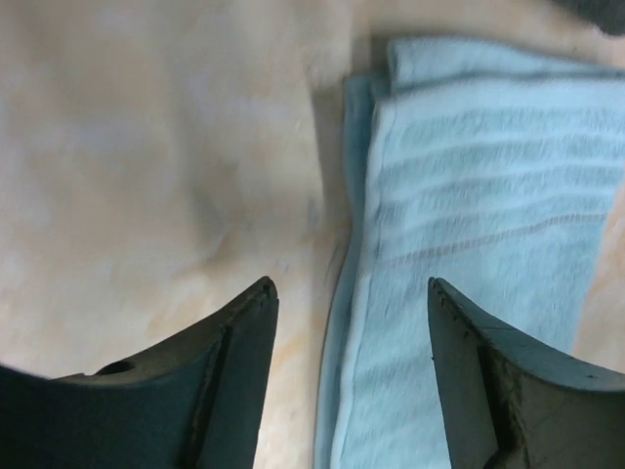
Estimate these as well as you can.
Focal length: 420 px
Point (219, 145) appears at a camera distance of 14.8 cm.
Seen from the camera, point (184, 319) lies at a depth of 16.7 cm.
Between point (90, 72) and point (545, 100), the object deeper in the scene is point (545, 100).
The picture puts point (221, 42) at a depth of 13.6 cm.
The Euclidean distance from point (103, 172) to point (90, 72) measures 2.9 cm.
From the viewpoint of this photo, point (451, 182) is 17.1 cm away.
Straight-line distance, point (219, 145) to point (545, 100): 13.6 cm.
